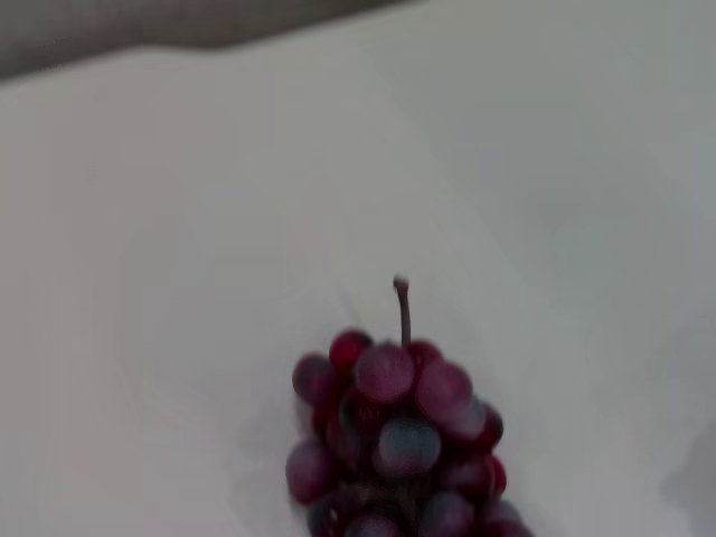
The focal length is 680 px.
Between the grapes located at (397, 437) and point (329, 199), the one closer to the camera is the grapes located at (397, 437).
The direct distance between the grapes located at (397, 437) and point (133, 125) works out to 23.0 cm.
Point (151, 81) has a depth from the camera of 37.2 cm.
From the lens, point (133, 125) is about 35.1 cm away.
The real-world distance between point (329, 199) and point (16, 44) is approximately 20.2 cm.
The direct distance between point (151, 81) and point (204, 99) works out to 3.4 cm.
